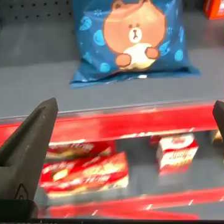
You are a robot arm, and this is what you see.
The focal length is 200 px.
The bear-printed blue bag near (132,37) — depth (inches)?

The bear-printed blue bag near (132,37) sits about 10.8 inches away.

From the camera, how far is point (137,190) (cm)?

The camera is 59.4 centimeters from point (137,190).

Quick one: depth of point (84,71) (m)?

Maybe 0.314 meters.

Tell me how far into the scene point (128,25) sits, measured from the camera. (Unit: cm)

Point (128,25) sits about 26.9 centimeters away.

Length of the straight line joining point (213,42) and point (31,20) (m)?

I get 0.390 meters.

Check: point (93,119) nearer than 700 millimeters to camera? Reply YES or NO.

YES

